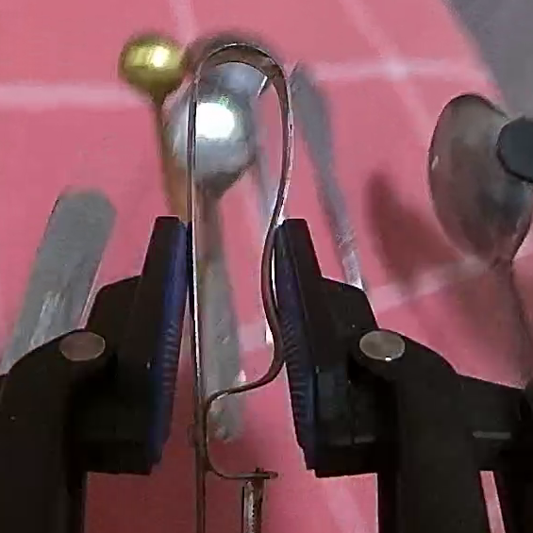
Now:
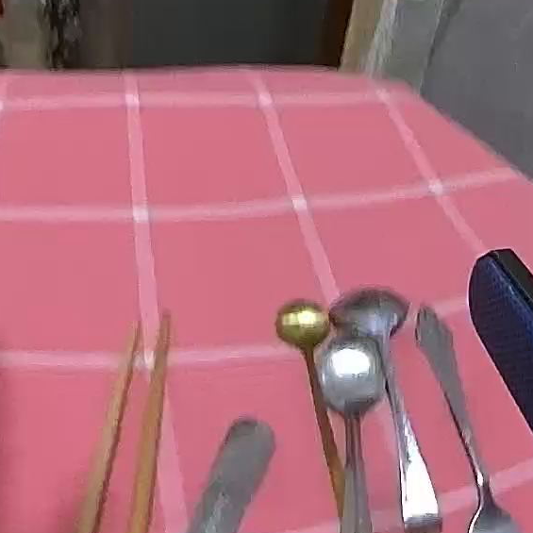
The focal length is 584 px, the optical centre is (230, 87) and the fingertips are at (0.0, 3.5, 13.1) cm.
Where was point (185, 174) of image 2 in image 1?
out of view
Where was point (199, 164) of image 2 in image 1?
out of view
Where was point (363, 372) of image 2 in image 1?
[223, 137]
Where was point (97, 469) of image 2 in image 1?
out of view
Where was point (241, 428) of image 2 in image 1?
[71, 197]
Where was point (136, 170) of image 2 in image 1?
out of view
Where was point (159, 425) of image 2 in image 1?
out of view
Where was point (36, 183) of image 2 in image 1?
out of view
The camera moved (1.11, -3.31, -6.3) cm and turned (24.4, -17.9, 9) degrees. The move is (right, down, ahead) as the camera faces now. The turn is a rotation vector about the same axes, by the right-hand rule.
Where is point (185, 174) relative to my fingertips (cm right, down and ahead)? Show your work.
Match in image 1: out of view, so can't triangulate
Depth ≈ 38.4 cm
Right of the camera = (x − centre x) × depth ÷ focal length = (185 − 230) × 38.4 ÷ 584 = -3.0 cm
Down from the camera = (y − centre y) × depth ÷ focal length = (174 − 87) × 38.4 ÷ 584 = 5.7 cm
From the fingertips = (right, down, depth) − fingertips = (-3.0, 5.7, 38.4) − (0.0, 3.5, 13.1) = (-3.0, 2.2, 25.3) cm
Between the fingers? no
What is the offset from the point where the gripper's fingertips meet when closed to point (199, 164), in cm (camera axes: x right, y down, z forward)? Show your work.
Match in image 1: out of view, so can't triangulate
Depth ≈ 39.3 cm
Right of the camera = (x − centre x) × depth ÷ focal length = (199 − 230) × 39.3 ÷ 584 = -2.1 cm
Down from the camera = (y − centre y) × depth ÷ focal length = (164 − 87) × 39.3 ÷ 584 = 5.2 cm
From the fingertips = (right, down, depth) − fingertips = (-2.1, 5.2, 39.3) − (0.0, 3.5, 13.1) = (-2.1, 1.7, 26.2) cm
Between the fingers? no
